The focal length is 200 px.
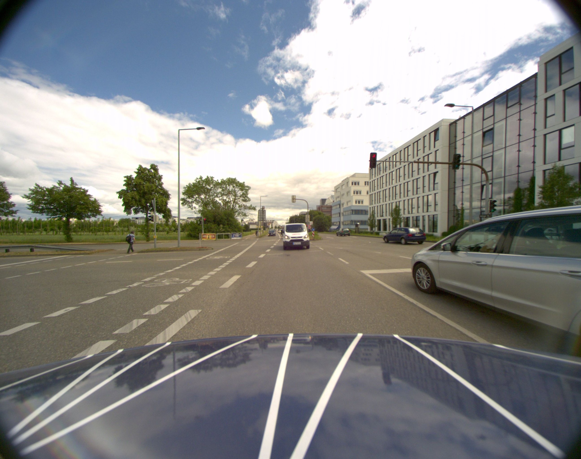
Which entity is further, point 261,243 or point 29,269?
point 261,243

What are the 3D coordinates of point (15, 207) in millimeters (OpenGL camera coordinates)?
(-38219, 3391, -28224)

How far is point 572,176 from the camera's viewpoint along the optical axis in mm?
14979

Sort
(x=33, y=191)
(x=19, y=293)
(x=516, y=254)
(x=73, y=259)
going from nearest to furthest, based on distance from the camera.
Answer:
(x=516, y=254) < (x=19, y=293) < (x=73, y=259) < (x=33, y=191)

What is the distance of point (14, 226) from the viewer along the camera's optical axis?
5930cm

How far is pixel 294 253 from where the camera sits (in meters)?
13.7

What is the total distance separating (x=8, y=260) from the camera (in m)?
15.4

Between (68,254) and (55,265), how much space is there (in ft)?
17.6

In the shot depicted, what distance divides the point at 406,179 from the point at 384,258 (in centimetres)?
3764

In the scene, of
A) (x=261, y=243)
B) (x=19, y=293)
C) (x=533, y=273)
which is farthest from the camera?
(x=261, y=243)

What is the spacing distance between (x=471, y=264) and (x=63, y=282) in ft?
41.8

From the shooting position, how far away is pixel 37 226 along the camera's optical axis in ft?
197

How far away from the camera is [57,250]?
17.3m

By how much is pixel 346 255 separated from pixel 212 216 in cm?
3034

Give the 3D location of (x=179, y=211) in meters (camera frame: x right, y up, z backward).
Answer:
(-9.60, 1.75, -17.51)

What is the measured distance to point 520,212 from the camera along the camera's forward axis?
23155 millimetres

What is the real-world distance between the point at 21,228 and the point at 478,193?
10771 cm

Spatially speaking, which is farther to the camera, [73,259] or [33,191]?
[33,191]

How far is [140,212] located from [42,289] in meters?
27.8

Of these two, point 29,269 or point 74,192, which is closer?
point 29,269

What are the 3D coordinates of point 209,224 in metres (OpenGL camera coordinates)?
(-14.25, 1.19, -35.43)

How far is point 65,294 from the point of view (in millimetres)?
6135

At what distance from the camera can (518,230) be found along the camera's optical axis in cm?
289
